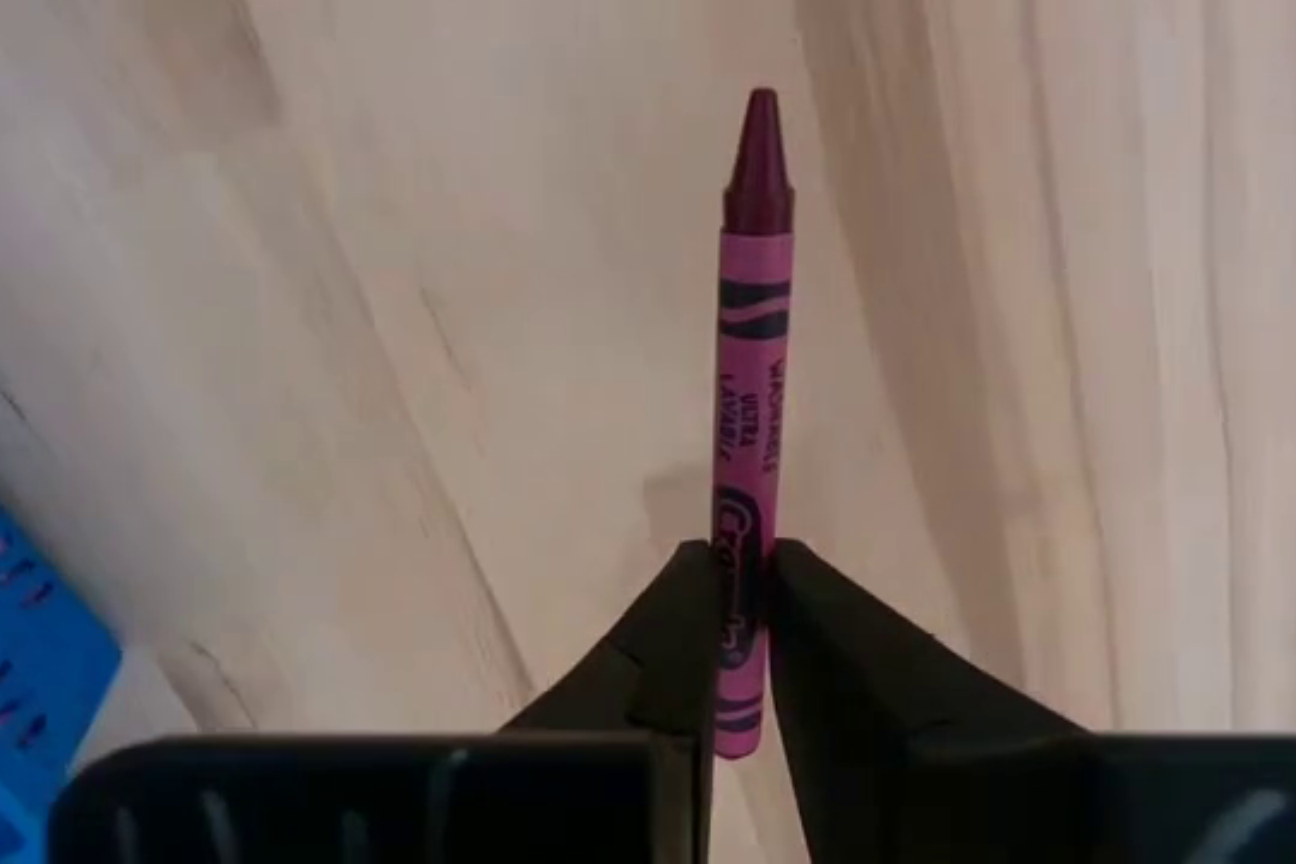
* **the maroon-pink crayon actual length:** 9 centimetres.
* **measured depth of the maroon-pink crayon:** 8 centimetres.
